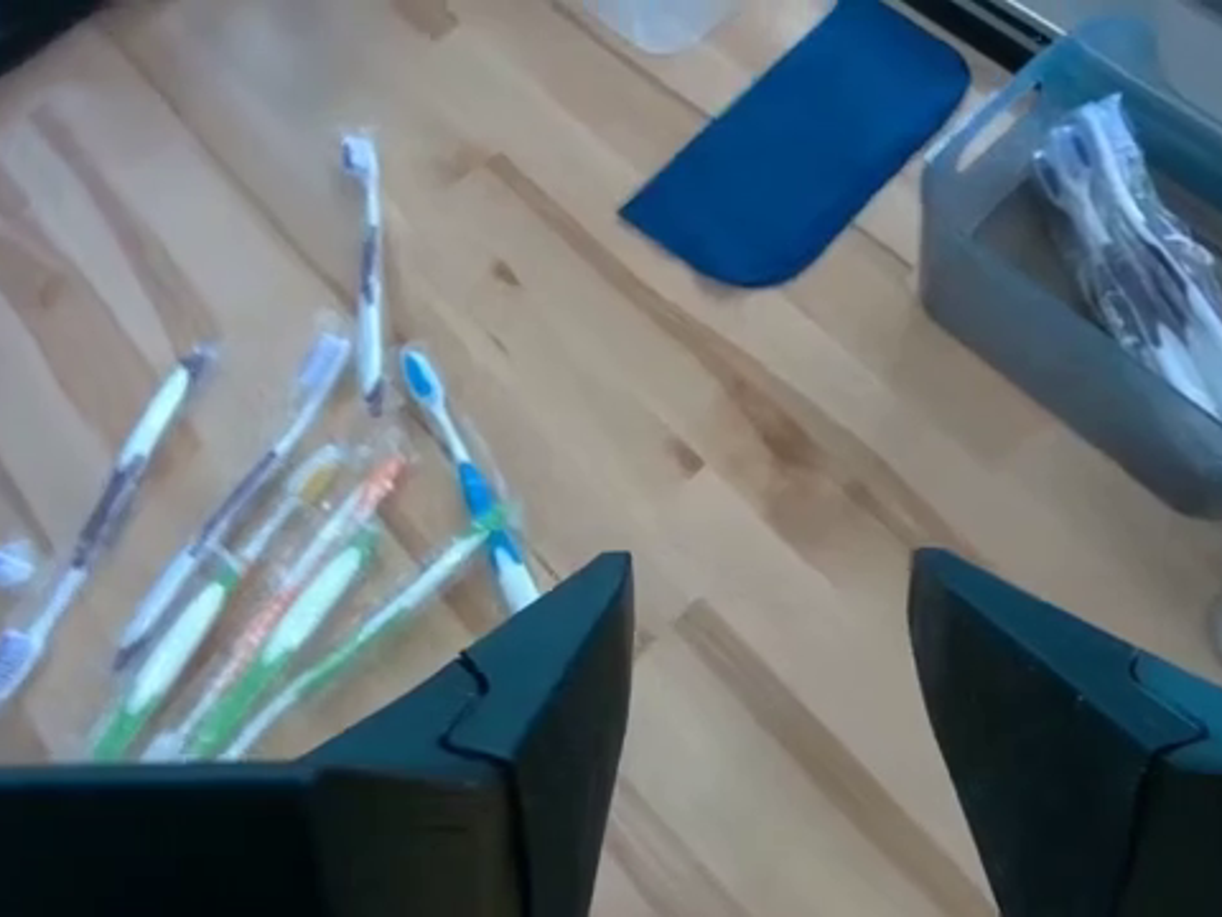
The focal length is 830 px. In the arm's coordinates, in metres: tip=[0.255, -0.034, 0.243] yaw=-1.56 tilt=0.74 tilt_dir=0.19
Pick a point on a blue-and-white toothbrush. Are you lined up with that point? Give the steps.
Blue-and-white toothbrush: at (11, 661)
Where the gripper would land, going straight down: (834, 714)
Gap right in the image ≈ -0.378 m
Gap up in the image ≈ 0.022 m
Image right, in the arm's axes = (cos(yaw), sin(yaw)) = (cos(-1.56), sin(-1.56)) = (0.011, -1.000)
Image up, in the arm's axes = (-sin(yaw), cos(yaw)) = (1.000, 0.011)
Move = gap right × image right + gap up × image up = -0.378 × (0.011, -1.000) + 0.022 × (1.000, 0.011) = (0.018, 0.378) m
Target = tip + move = (0.255, -0.034) + (0.018, 0.378) = (0.273, 0.344) m
Distance to move = √(0.018² + 0.378²) = 0.378 m
Lined up (within 0.02 m)? 0.378 ≥ 0.02, so no
